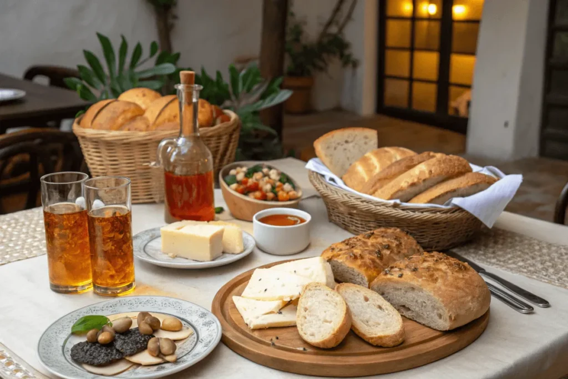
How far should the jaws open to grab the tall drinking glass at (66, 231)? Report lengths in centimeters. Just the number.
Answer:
5.6
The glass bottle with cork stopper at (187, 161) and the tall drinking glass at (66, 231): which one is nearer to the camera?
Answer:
tall drinking glass
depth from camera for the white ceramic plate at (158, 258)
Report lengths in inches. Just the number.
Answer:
53.0
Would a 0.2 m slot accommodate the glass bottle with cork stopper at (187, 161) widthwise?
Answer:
yes
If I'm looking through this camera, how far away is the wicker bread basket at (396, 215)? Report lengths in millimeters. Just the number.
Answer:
1379
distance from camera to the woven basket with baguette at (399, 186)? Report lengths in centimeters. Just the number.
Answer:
143.6
